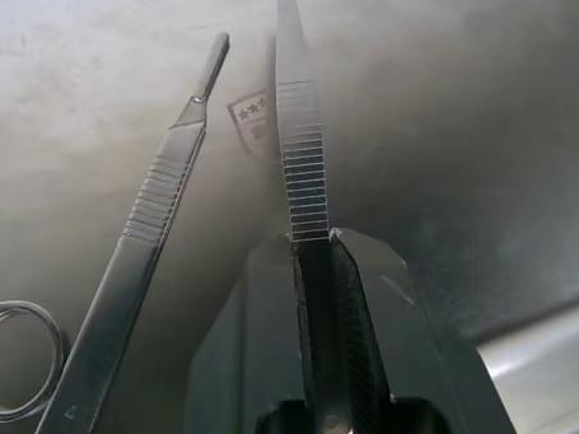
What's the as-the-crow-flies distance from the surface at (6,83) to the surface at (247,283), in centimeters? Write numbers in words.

eleven centimetres

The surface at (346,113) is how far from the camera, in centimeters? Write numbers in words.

thirteen centimetres

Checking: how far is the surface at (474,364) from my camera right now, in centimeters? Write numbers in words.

seven centimetres

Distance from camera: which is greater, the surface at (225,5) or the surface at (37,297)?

the surface at (225,5)

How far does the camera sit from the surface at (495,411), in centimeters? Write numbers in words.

six centimetres

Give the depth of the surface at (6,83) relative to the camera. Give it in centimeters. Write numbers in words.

fourteen centimetres

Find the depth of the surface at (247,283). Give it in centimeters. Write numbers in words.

eight centimetres

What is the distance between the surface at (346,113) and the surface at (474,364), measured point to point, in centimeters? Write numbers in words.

eight centimetres

